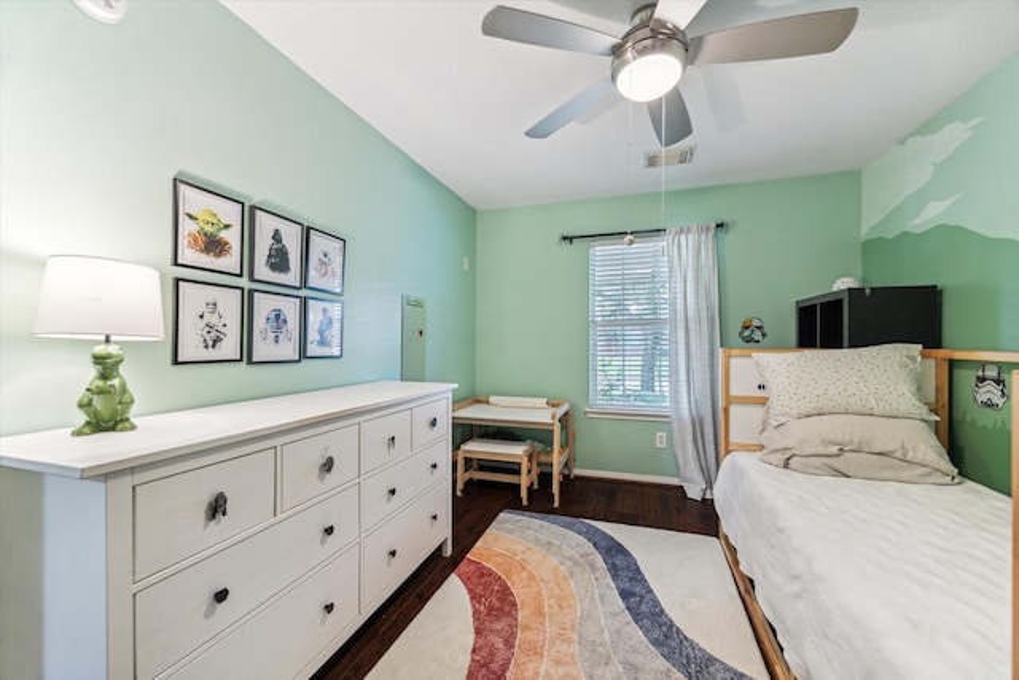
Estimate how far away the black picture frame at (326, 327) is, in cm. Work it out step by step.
Edge pixels: (324, 298), (322, 358)
Physical span ~ 31.7 cm
Apparent span = sqrt((324 - 322)**2 + (358 - 298)**2) = 60 px
Focal length ~ 380 px
Distance = focal length * physical span / apparent span = 380 * 31.7 / 60 = 200.8 cm
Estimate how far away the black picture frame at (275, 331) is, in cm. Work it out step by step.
Edge pixels: (274, 292), (274, 362)
Physical span ~ 31.7 cm
Apparent span = 362 - 292 = 70 px
Distance = focal length * physical span / apparent span = 380 * 31.7 / 70 = 172.1 cm
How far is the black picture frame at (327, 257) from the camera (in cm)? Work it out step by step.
Edge pixels: (326, 232), (324, 293)
Physical span ~ 31.8 cm
Apparent span = sqrt((326 - 324)**2 + (293 - 232)**2) = 61 px
Distance = focal length * physical span / apparent span = 380 * 31.8 / 61 = 198.1 cm
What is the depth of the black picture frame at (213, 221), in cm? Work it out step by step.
Edge pixels: (173, 178), (240, 277)
Physical span ~ 45.1 cm
Apparent span = sqrt((240 - 173)**2 + (277 - 178)**2) = 120 px
Distance = focal length * physical span / apparent span = 380 * 45.1 / 120 = 142.8 cm
